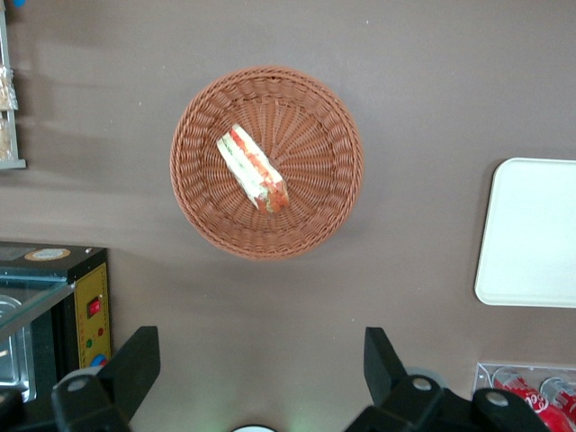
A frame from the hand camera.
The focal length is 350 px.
Find the gripper displacement, left-right and up-down in the camera view, that aligns it with the basket at (302, 126).
(A) 3.5 centimeters left; 13.5 centimeters up
(B) 3.5 centimeters left; 13.5 centimeters down
(C) 3.5 centimeters right; 13.5 centimeters up
(D) 3.5 centimeters right; 13.5 centimeters down
=> C
If we only count the gripper's forward direction, how far is the basket at (302, 126) from the fingertips?
(A) 42.7 centimeters
(B) 262.5 centimeters
(C) 143.3 centimeters
(D) 78.2 centimeters
=> A
